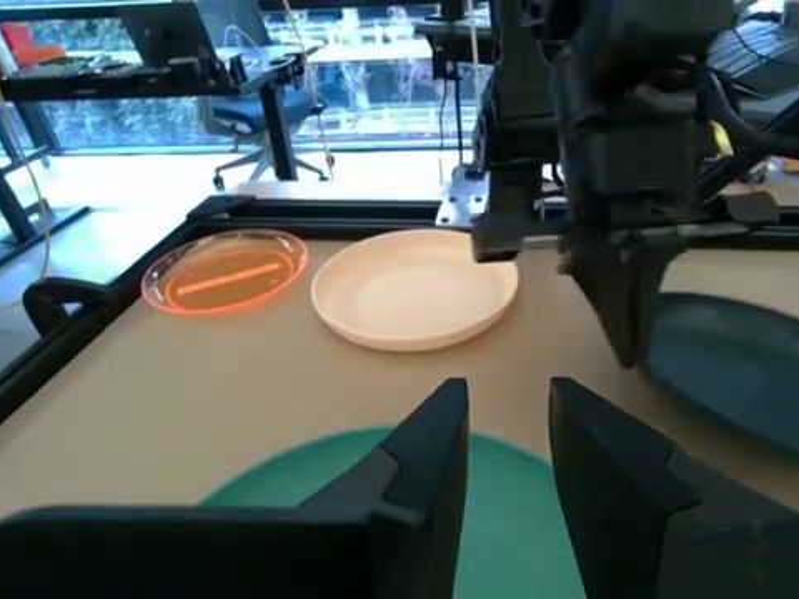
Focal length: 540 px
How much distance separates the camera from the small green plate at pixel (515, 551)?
About 27.2 cm from the camera.
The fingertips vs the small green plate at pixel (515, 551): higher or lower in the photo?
The fingertips are higher in the photo.
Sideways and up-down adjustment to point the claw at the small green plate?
1.9 cm to the right and 15.5 cm down to line up with the small green plate.
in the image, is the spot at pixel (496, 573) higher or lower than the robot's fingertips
The spot at pixel (496, 573) is lower in the image.
